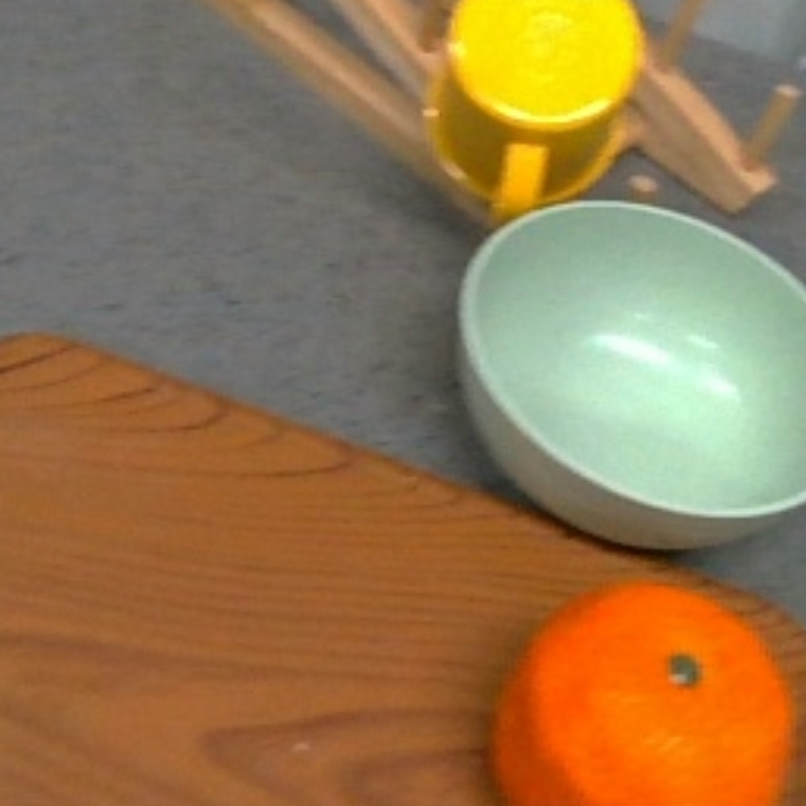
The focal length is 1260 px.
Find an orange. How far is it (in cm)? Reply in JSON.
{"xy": [647, 719], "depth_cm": 29.3}
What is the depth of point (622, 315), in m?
0.465
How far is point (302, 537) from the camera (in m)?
0.392
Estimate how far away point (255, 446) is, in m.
0.414
